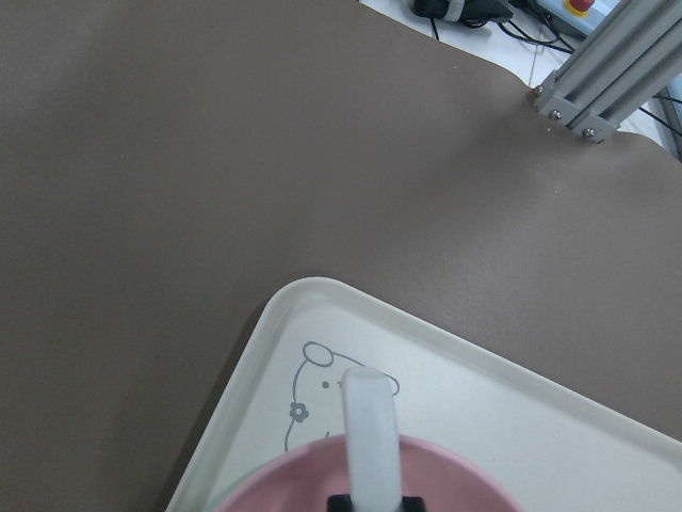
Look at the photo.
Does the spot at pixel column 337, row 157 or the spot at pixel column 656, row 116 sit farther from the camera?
the spot at pixel column 656, row 116

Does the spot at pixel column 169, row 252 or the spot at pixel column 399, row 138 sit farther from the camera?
the spot at pixel column 399, row 138

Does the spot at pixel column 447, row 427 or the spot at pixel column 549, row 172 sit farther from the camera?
the spot at pixel column 549, row 172

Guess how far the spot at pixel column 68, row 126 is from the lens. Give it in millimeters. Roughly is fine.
296 mm

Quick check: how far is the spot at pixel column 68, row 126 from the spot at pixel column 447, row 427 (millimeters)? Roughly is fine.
284 mm

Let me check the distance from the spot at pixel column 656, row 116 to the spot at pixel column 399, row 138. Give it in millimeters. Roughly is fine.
444 mm

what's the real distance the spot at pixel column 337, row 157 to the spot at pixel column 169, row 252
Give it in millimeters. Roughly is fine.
130 mm

